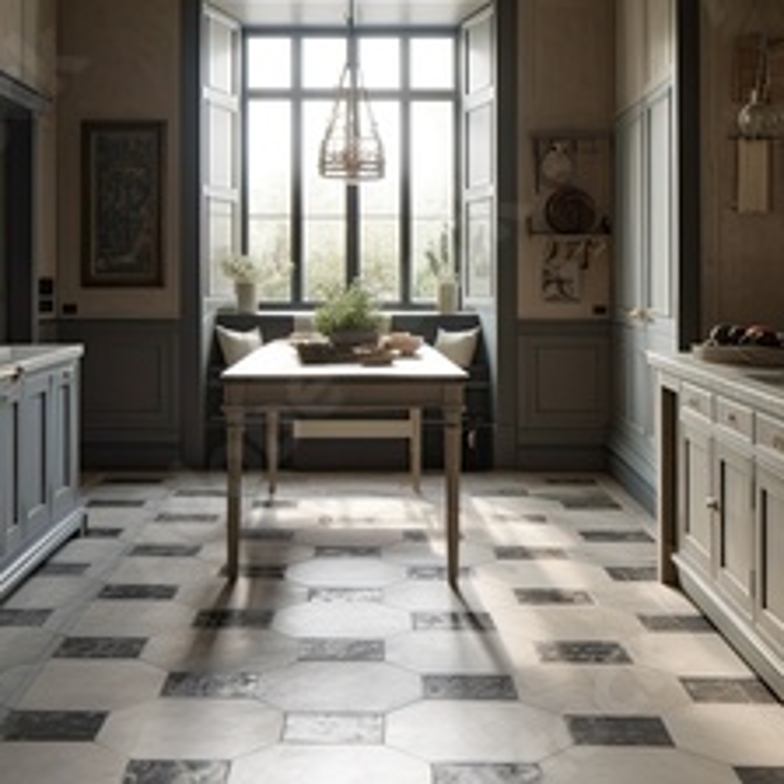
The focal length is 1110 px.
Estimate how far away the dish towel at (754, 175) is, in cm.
535.9
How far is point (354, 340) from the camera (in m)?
5.338
